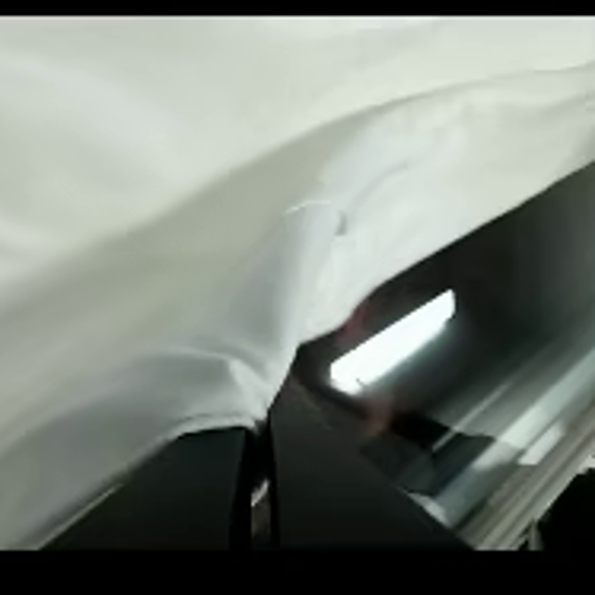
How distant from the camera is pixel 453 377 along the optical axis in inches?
23.23

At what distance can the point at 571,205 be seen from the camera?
2.155 feet

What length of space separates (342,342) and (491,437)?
0.246 metres

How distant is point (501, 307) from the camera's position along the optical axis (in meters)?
0.619

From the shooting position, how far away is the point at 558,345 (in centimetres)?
73.7

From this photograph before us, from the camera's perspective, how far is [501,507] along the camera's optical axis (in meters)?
0.696

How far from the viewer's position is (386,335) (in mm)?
501

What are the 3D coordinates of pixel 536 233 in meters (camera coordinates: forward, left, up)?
(0.626, -0.192, 0.051)

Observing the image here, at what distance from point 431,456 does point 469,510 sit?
3.03 inches

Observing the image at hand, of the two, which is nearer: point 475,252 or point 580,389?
point 475,252

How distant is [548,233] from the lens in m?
0.643

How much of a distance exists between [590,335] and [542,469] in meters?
0.143

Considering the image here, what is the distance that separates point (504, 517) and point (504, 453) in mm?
67

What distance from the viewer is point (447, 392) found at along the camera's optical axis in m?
0.591

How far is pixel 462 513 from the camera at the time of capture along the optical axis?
628 millimetres

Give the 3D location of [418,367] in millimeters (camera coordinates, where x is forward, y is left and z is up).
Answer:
(545, -85, -49)

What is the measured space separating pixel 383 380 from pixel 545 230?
0.723 ft

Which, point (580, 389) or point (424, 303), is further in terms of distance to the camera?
point (580, 389)

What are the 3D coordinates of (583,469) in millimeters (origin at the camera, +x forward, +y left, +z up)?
(775, -284, -171)

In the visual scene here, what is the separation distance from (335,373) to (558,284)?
1.019 feet
